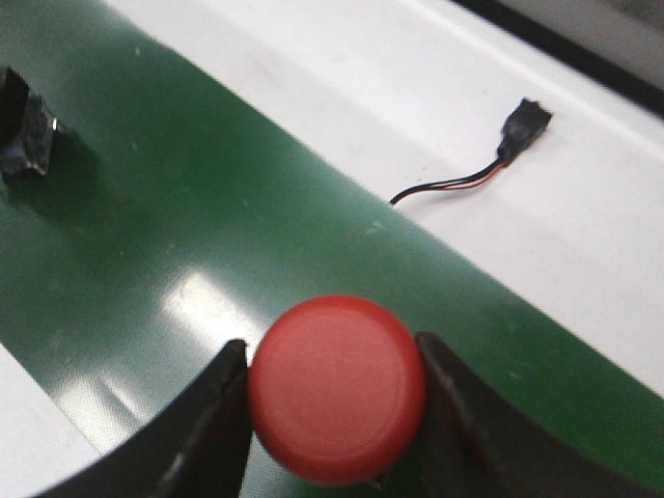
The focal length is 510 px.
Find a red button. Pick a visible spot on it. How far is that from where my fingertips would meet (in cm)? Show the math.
Where the fingertips would meet: pixel (341, 377), depth ≈ 11.7 cm
Red button: pixel (337, 374), depth ≈ 9.9 cm
Ahead = object depth - fingertip depth = 9.9 - 11.7 = -1.8 cm
Right of the fingertips ≈ -0.1 cm
Down from the fingertips ≈ -0.5 cm
Straight-line distance = sqrt(ahead^2 + right^2 + down^2) = sqrt((-1.8)^2 + (-0.1)^2 + (-0.5)^2) = 1.9 cm
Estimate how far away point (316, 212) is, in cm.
22.4
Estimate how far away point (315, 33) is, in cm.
35.5
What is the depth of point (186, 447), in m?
0.07
